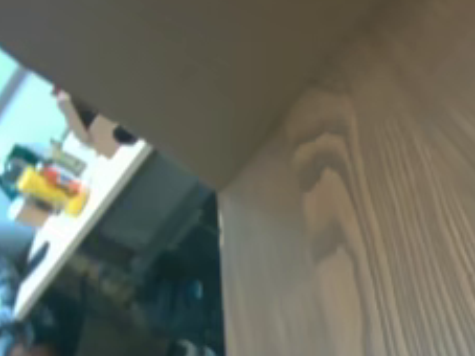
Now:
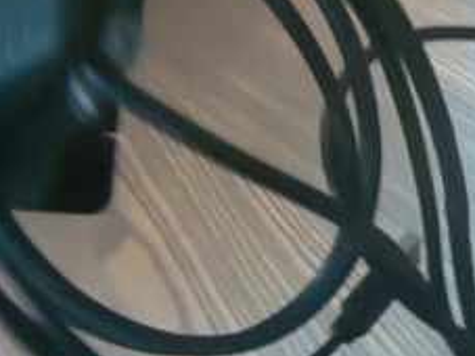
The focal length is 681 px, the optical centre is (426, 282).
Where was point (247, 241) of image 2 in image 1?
[432, 269]
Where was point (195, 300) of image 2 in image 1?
[378, 314]
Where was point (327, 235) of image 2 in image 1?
out of view
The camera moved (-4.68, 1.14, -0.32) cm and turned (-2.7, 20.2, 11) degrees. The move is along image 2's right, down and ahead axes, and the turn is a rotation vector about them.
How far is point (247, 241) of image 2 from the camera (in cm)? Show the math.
Same point in image 1: (432, 269)
Lens distortion: small
Without the rotation = (432, 269) rotated by (2.7, -20.2, -11) degrees = (177, 258)
Shift in x = 177 - 247 = -70 px
Pixels from centre = 177 - 426 = -249 px
Depth = (focal length * move right - pixels from centre * move ahead) / shift = (681 * (-4.68) - (-249) * (-0.32)) / (-70) = (-3187.08 - 79.68) / (-70) = -3266.76 / (-70) = 46.7 cm
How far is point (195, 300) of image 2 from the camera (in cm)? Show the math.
Same point in image 1: (378, 314)
Lens distortion: small
Without the rotation = (378, 314) rotated by (2.7, -20.2, -11) degrees = (126, 317)
Shift in x = 126 - 195 = -69 px
Pixels from centre = 126 - 426 = -300 px
Depth = (focal length * move right - pixels from centre * move ahead) / shift = (681 * (-4.68) - (-300) * (-0.32)) / (-69) = (-3187.08 - 96) / (-69) = -3283.08 / (-69) = 47.6 cm
